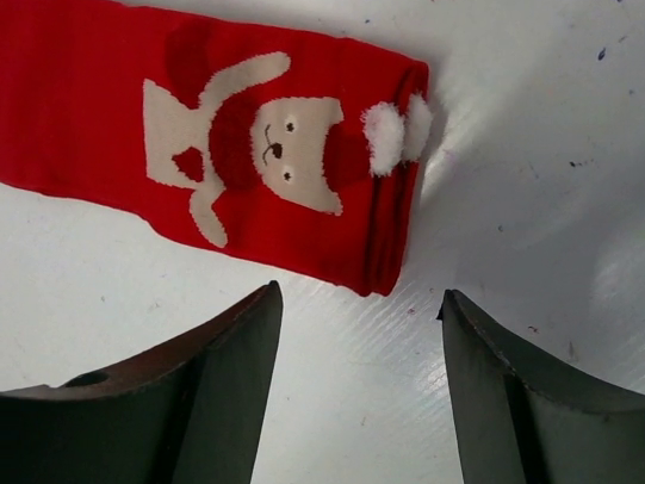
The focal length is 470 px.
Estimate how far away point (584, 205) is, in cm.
14.3
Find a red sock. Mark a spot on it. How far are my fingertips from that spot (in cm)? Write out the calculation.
Where the fingertips would meet: at (361, 298), depth ≈ 14.9 cm
Red sock: at (266, 144), depth ≈ 15.8 cm
Ahead = object depth − fingertip depth = 15.8 − 14.9 = 0.9 cm
Right of the fingertips ≈ -3.3 cm
Down from the fingertips ≈ -5.1 cm
Straight-line distance = √(ahead² + right² + down²) = √(0.9² + (-3.3)² + (-5.1)²) = 6.1 cm
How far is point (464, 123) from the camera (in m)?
0.15
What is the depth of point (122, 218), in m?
0.21
